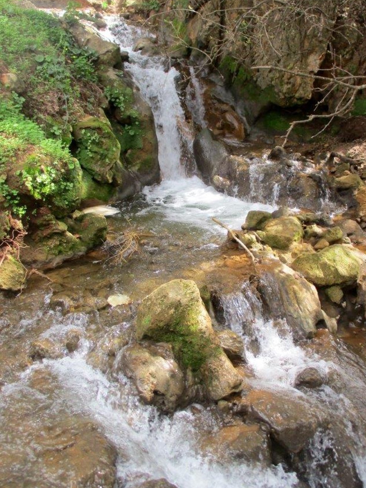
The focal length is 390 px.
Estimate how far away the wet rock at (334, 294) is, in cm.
508.6
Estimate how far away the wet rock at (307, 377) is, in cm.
394.3
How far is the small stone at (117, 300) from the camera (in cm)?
486.3
